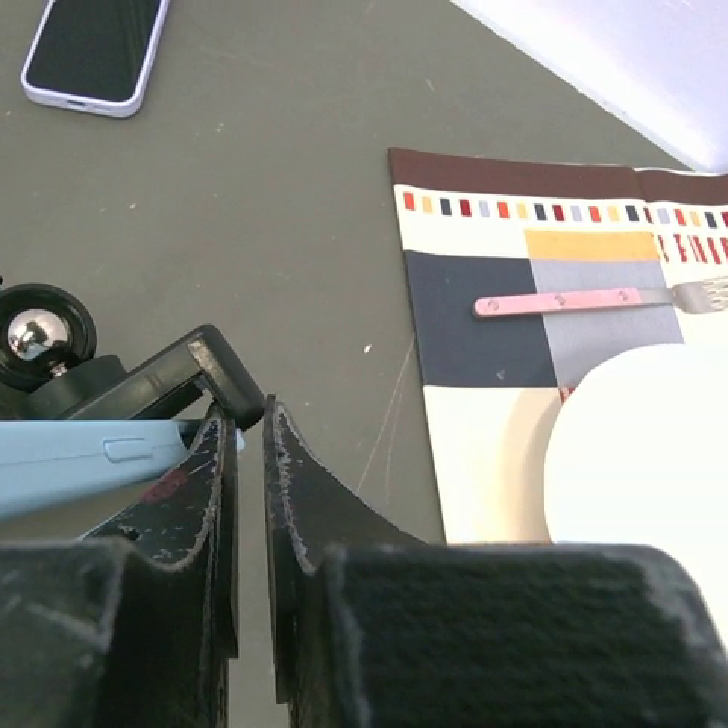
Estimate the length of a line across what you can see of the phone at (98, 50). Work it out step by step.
Actual span ≈ 8.5 cm
Edges: (33, 39), (151, 60)
Span in pixels = sqrt((151 - 33)^2 + (60 - 39)^2) = 120 px
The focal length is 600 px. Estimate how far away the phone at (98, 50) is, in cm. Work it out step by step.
Distance = focal length * actual span / span in pixels = 600 * 8.5 / 120 = 42.5 cm
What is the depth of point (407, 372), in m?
0.363
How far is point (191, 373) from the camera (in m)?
0.191
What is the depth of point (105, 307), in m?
0.352
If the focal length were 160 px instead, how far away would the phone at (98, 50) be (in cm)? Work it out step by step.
Distance = focal length * actual span / span in pixels = 160 * 8.5 / 120 = 11.3 cm
